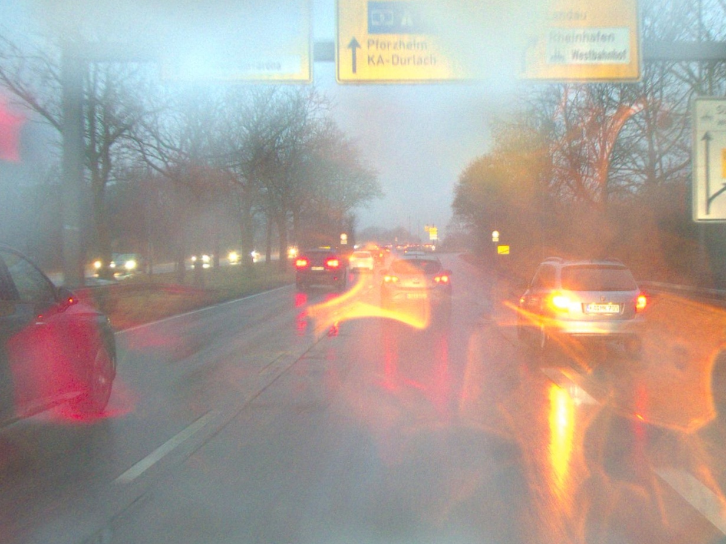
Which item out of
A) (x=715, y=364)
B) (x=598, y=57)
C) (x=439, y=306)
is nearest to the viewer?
(x=715, y=364)

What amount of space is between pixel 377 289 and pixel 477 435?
3.89 metres

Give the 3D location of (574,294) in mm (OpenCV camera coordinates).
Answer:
(3175, 330, 14142)

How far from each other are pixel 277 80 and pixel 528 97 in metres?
5.65

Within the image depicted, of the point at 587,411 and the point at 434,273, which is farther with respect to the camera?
the point at 434,273

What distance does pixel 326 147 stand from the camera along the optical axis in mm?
21644

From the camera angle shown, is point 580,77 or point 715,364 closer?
point 715,364

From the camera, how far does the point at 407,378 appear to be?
71.4 feet

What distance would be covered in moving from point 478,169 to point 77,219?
907cm

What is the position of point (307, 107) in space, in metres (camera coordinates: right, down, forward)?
(-1.24, -3.54, 21.53)

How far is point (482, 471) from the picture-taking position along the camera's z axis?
21.2m

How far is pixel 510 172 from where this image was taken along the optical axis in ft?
70.5

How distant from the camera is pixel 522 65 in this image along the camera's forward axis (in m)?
21.1

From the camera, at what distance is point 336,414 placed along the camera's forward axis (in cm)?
2154

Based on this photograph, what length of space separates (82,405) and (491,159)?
1424 centimetres

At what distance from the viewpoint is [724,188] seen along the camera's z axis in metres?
21.1

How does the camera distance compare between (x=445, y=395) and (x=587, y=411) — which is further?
(x=445, y=395)

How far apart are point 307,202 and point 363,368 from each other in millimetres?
3814

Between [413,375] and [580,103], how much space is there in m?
7.06

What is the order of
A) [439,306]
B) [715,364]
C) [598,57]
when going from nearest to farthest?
[715,364] → [598,57] → [439,306]

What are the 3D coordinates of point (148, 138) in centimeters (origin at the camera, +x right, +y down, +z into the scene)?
(-474, -284, 2152)

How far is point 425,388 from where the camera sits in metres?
21.6

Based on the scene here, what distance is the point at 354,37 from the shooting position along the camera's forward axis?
69.8ft
